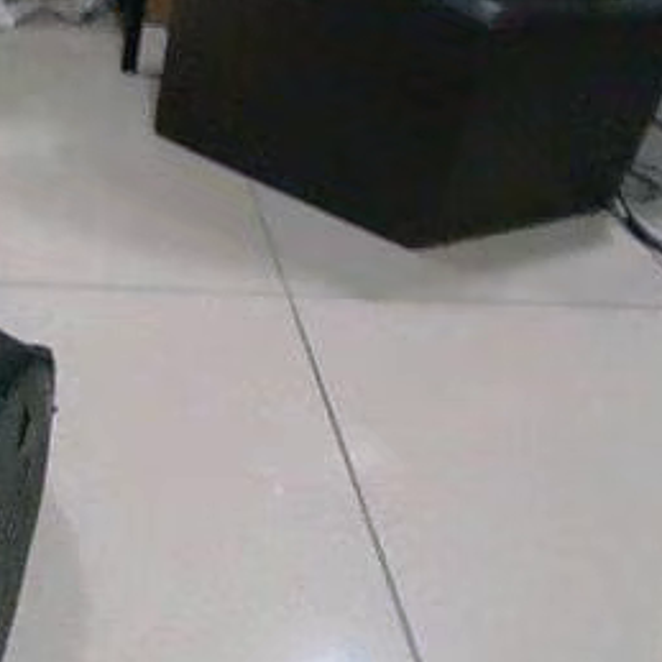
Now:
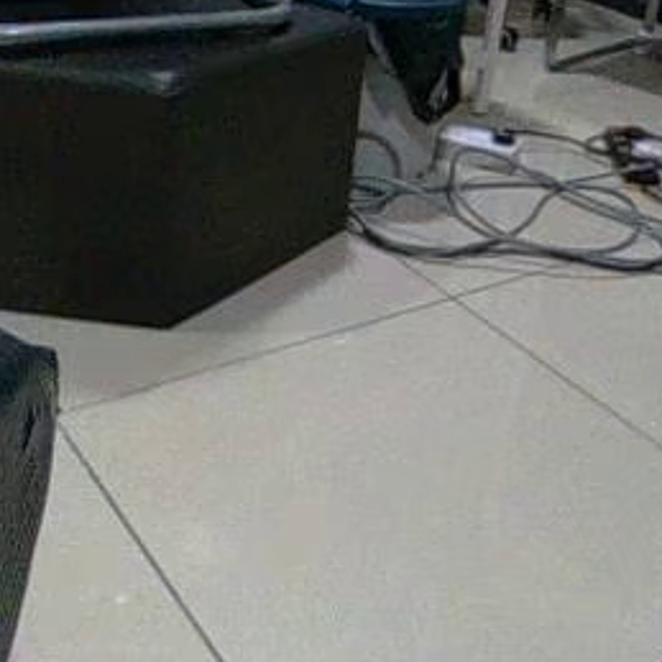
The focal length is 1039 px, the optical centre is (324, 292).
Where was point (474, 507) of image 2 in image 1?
[661, 513]
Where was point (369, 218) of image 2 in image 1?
[635, 206]
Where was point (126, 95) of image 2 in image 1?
[448, 15]
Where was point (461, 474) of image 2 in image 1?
[657, 477]
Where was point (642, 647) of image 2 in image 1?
out of view
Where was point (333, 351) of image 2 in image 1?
[564, 321]
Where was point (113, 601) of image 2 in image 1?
[298, 477]
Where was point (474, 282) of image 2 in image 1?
out of view
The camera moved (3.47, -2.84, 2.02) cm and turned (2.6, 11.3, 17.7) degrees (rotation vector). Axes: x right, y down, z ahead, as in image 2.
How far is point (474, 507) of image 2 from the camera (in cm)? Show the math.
In image 1: (661, 513)
Lens distortion: small
Without the rotation = (661, 513) rotated by (-2.6, -11.3, -17.7) degrees = (506, 472)
Shift in y = 472 - 507 = -35 px
Pixels from centre = 472 - 292 = 180 px
Depth = (focal length * move down - pixels from centre * move ahead) / shift = (1039 * (-2.84) - 180 * 2.02) / (-35) = (-2950.76 - 363.6) / (-35) = -3314.36 / (-35) = 94.7 cm
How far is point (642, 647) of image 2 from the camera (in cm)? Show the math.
In image 1: out of view, so can't triangulate
Estimated depth ~ 84.5 cm
